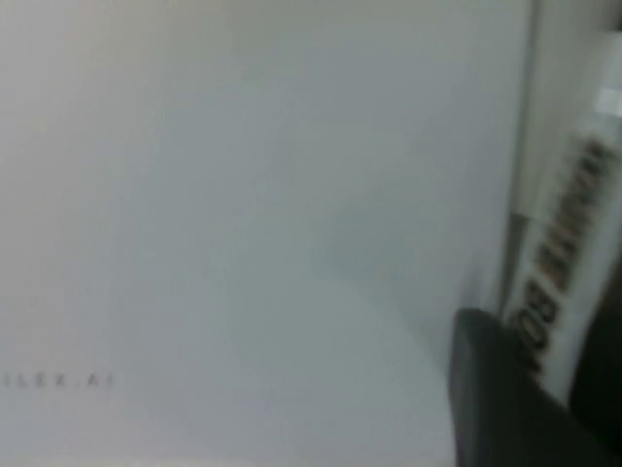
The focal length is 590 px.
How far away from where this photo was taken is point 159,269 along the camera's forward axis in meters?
0.131

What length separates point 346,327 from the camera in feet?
0.436

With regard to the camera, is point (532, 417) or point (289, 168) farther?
point (289, 168)

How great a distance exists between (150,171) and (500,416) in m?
0.085

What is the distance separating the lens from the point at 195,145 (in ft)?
0.406

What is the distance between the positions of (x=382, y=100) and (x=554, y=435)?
0.074m

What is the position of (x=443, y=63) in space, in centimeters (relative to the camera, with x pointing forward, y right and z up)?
(11.8, 2.8, 3.5)

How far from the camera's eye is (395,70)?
11.8 centimetres

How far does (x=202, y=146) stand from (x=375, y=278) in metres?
0.047

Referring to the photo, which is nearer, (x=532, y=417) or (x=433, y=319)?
(x=532, y=417)

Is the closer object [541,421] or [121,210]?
[541,421]

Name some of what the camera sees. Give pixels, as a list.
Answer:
- pen (559, 268)

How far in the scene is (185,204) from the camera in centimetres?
12.7

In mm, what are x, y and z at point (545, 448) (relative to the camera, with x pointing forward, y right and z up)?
(66, 27, -23)

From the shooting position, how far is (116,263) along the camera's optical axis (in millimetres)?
131

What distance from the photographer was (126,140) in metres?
0.124

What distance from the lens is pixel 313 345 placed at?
13.5cm

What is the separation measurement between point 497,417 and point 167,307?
0.266 feet
